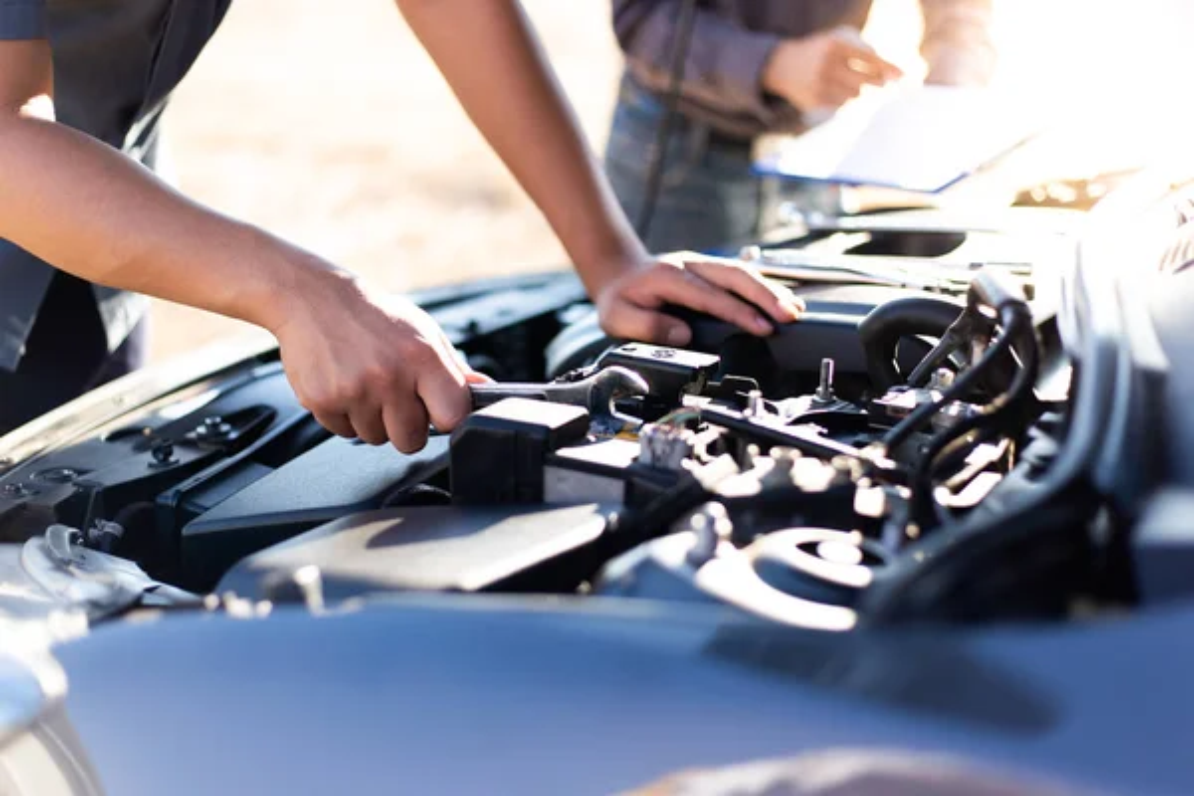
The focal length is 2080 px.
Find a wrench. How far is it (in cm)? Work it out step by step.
Position in the image: (576, 395)
Edge pixels: (472, 393), (643, 395)
Apparent size = sqrt((643 - 472)**2 + (395 - 393)**2) = 171 px
Physical size ~ 13.0 cm
Depth = focal length * physical size / apparent size = 2080 * 13.0 / 171 = 158.1 cm
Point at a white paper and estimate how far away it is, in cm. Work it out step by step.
Position in the image: (906, 138)
Edge pixels: (755, 164), (1037, 118)
Apparent size = sqrt((1037 - 755)**2 + (164 - 118)**2) = 286 px
Physical size ~ 28.7 cm
Depth = focal length * physical size / apparent size = 2080 * 28.7 / 286 = 208.7 cm
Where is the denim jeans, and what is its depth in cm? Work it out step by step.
Position in the image: (695, 180)
Edge pixels: (609, 138), (830, 207)
Apparent size = sqrt((830 - 609)**2 + (207 - 138)**2) = 232 px
Physical size ~ 29.0 cm
Depth = focal length * physical size / apparent size = 2080 * 29.0 / 232 = 260.0 cm
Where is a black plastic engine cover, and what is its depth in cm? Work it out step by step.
Position in the image: (434, 552)
Edge pixels: (219, 584), (605, 528)
Apparent size = sqrt((605 - 219)**2 + (584 - 528)**2) = 390 px
Physical size ~ 26.1 cm
Depth = focal length * physical size / apparent size = 2080 * 26.1 / 390 = 139.2 cm
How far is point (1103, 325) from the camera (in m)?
1.397
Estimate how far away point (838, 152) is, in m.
2.100
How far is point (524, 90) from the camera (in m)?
1.965
